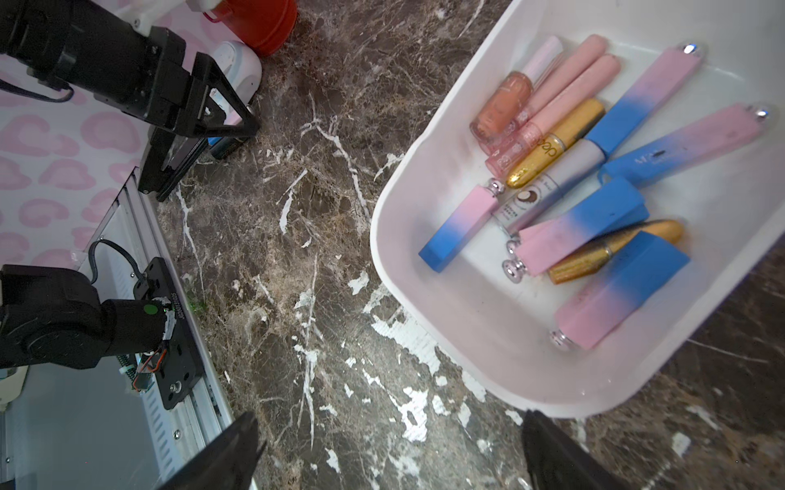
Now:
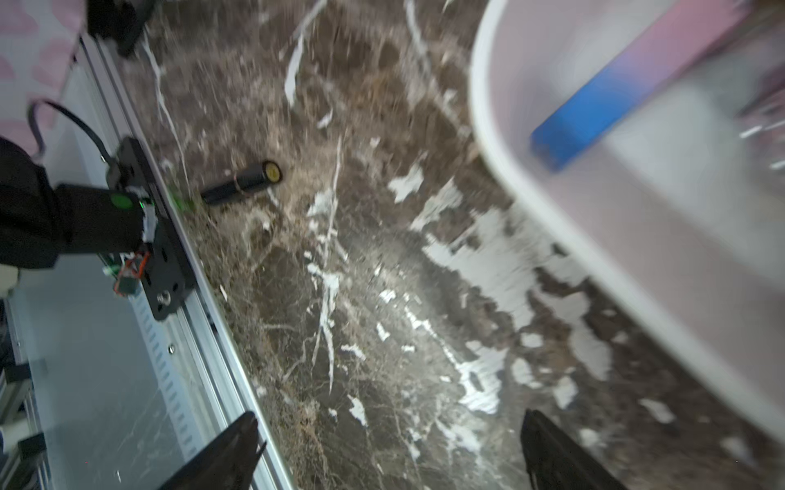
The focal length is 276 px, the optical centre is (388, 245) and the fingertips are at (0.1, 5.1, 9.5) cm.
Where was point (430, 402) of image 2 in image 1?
[383, 441]
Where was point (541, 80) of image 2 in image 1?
[424, 221]
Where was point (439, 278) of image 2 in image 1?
[383, 345]
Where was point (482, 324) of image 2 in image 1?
[411, 374]
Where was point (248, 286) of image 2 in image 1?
[248, 368]
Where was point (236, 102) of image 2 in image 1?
[244, 232]
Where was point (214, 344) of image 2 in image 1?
[215, 423]
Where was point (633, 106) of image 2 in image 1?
[466, 237]
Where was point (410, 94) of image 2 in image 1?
[358, 227]
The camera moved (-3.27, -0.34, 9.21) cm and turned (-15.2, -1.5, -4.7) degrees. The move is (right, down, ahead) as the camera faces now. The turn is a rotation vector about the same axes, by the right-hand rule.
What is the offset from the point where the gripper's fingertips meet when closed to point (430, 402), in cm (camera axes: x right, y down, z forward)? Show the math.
Same point in image 1: (383, 441)
Lens distortion: small, but non-square pixels can throw off triangulation
Estimated depth ≈ 16.7 cm
Right of the camera ≈ 2.5 cm
Down from the camera ≈ 8.9 cm
Offset = (right, down, depth) - fingertips = (2.5, 8.9, 16.7) - (0.1, 5.1, 9.5) = (2.4, 3.8, 7.2) cm
Would closing now pinch that exact spot? no
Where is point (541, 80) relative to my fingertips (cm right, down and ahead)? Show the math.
Same point in image 1: (424, 221)
Lens distortion: small
Without the rotation = (424, 221) rotated by (15.2, 1.5, 4.7) degrees = (439, 147)
Disparity in x = 439 - 541 = -102 px
Pixels from centre = 439 - 388 = 51 px
Depth = (focal length × move right - pixels from centre × move ahead) / disparity = (276 × (-3.27) - 51 × 9.21) / (-102) = (-902.52 - 469.71) / (-102) = -1372.23 / (-102) = 13.5 cm
Right of the camera ≈ 7.5 cm
Down from the camera ≈ -7.6 cm
Offset = (right, down, depth) - fingertips = (7.5, -7.6, 13.5) - (0.1, 5.1, 9.5) = (7.4, -12.7, 4.0) cm
Would closing now pinch that exact spot? no
